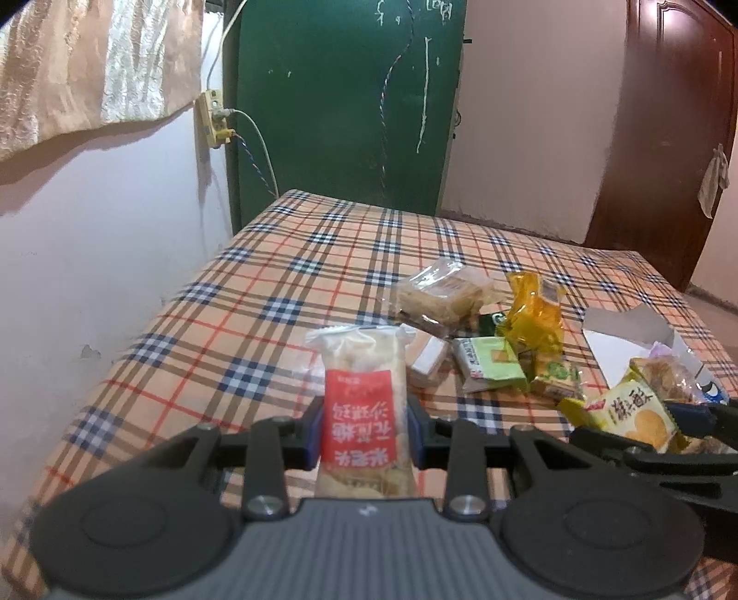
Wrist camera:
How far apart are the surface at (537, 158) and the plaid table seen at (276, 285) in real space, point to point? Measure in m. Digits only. 1.526
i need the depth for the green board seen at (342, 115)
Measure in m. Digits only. 0.722
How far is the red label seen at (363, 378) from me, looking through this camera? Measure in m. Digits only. 0.142
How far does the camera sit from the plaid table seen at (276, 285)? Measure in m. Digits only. 0.373
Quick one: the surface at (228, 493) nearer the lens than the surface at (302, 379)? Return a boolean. true
